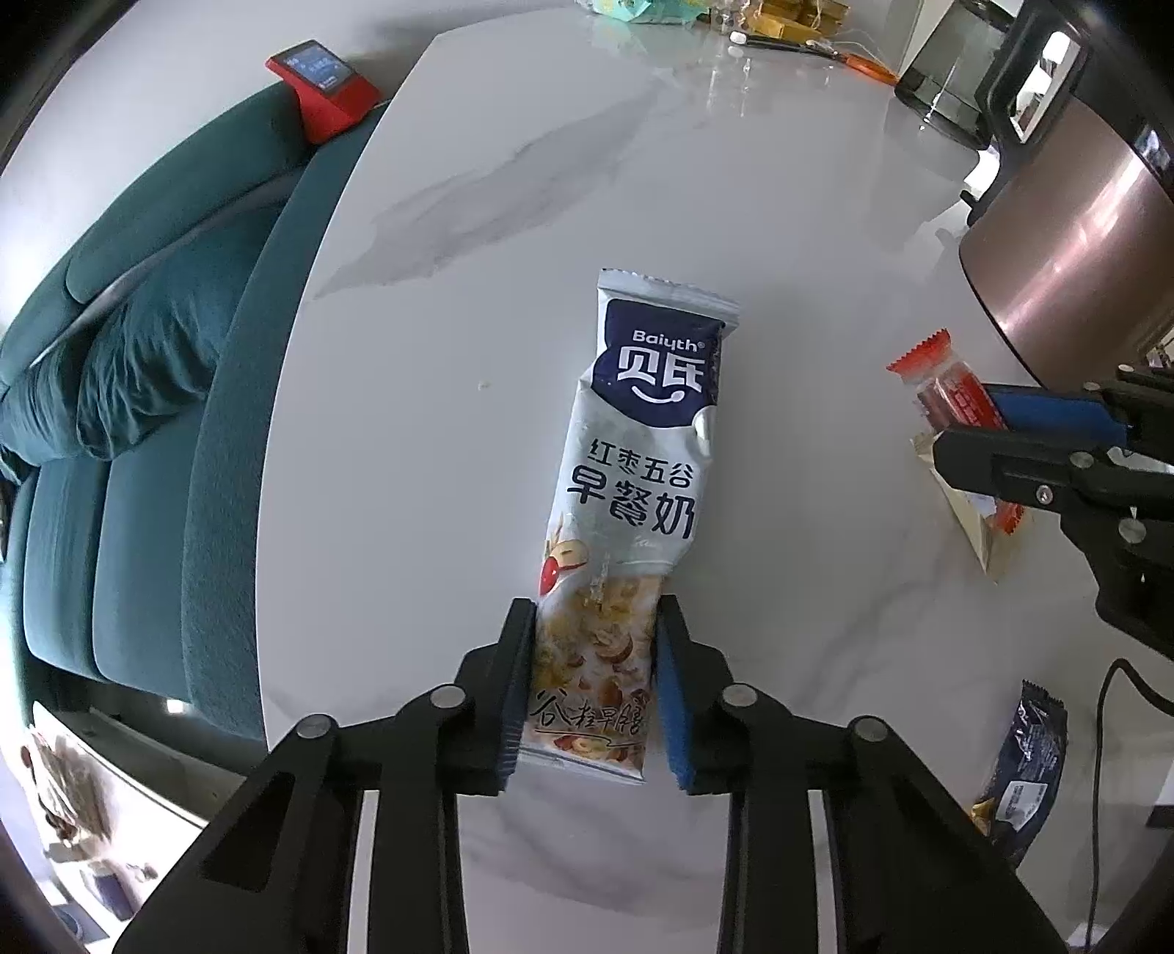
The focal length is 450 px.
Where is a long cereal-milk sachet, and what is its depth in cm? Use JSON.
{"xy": [635, 470], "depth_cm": 12.0}
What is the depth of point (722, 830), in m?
0.106
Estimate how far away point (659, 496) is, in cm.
11.9
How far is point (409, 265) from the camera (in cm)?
17.3
